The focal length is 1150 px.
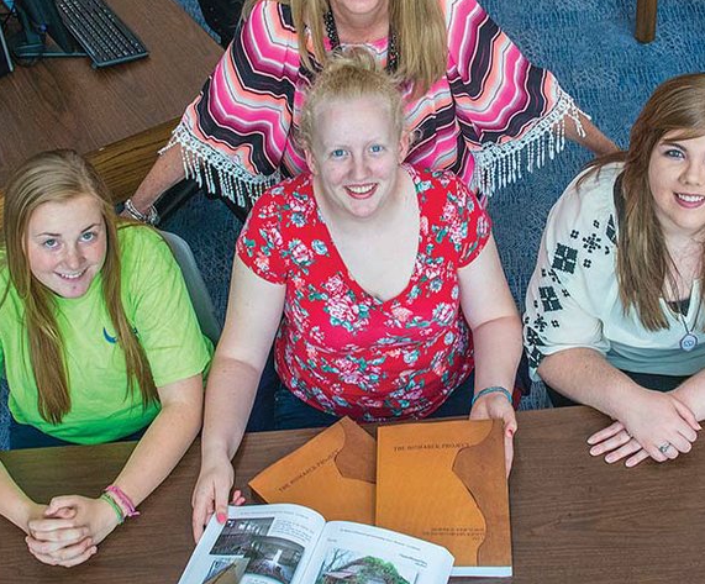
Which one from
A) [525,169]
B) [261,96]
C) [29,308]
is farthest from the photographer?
[525,169]

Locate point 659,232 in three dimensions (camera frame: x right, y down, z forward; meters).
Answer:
(0.53, -0.10, 1.96)

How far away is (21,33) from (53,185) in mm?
1179

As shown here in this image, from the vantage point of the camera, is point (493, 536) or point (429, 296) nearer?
point (493, 536)

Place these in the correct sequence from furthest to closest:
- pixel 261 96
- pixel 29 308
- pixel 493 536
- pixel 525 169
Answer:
pixel 525 169 > pixel 261 96 > pixel 29 308 > pixel 493 536

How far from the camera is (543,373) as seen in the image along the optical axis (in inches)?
81.6

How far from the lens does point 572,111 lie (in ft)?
8.08

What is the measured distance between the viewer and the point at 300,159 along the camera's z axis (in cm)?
250

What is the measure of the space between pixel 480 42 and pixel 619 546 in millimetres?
1148

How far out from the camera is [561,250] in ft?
6.62

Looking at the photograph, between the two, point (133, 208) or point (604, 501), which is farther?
point (133, 208)

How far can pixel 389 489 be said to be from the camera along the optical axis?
173cm

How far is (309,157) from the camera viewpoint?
1980 millimetres

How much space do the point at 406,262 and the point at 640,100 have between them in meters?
1.85

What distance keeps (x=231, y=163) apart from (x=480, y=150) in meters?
0.55

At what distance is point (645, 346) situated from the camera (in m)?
2.13

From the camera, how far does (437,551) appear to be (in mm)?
1634

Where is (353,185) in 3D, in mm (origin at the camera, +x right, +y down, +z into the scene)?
(2, -176, 1899)

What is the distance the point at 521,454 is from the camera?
5.87 feet

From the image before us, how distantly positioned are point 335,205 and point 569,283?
0.44 metres

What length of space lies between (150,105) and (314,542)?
1398mm

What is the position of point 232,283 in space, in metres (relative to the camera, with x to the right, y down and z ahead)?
(-0.21, -0.02, 2.07)

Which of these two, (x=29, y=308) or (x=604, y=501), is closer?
(x=604, y=501)
